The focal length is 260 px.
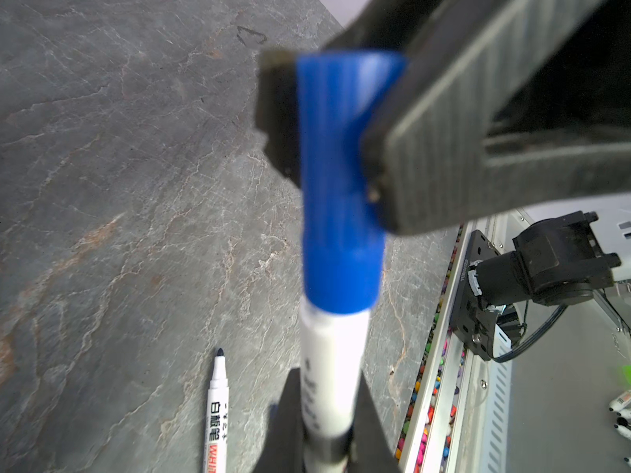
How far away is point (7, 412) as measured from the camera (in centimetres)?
14.5

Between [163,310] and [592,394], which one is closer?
[163,310]

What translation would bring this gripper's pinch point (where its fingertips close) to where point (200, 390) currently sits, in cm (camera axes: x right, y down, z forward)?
(-8.1, 5.1, 9.4)

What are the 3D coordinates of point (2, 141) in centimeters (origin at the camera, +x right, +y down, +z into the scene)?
(-21.7, -6.1, 18.7)

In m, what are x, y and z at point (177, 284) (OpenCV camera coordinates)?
(-0.106, 0.034, 0.207)

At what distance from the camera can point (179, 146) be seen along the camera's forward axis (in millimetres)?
249

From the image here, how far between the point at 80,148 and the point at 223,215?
0.115 meters

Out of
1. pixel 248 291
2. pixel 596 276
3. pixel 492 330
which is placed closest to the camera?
pixel 248 291

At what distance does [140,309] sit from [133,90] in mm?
189

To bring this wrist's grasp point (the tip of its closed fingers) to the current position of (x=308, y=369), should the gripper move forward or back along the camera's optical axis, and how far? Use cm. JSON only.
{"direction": "back", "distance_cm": 3.7}

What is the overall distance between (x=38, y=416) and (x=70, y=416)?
0.014 m

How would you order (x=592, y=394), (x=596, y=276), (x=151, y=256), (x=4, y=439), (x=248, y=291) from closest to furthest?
1. (x=4, y=439)
2. (x=151, y=256)
3. (x=248, y=291)
4. (x=596, y=276)
5. (x=592, y=394)

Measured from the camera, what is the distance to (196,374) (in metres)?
0.191

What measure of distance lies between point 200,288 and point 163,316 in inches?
1.20

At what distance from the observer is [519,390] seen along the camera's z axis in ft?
1.176

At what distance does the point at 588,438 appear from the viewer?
392 millimetres

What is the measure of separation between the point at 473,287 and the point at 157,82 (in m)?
0.442

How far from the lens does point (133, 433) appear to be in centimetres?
16.5

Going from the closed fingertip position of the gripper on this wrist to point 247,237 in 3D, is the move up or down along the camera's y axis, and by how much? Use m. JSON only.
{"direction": "up", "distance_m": 0.048}

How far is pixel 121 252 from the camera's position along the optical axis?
0.197 metres

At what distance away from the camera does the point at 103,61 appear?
244mm

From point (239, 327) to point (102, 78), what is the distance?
9.40 inches

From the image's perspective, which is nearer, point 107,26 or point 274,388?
point 274,388

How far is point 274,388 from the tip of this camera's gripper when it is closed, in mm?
137

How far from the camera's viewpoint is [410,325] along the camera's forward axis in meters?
0.306

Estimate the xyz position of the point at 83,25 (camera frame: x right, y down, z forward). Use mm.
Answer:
(-215, -184, 248)

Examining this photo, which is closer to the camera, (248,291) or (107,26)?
(248,291)
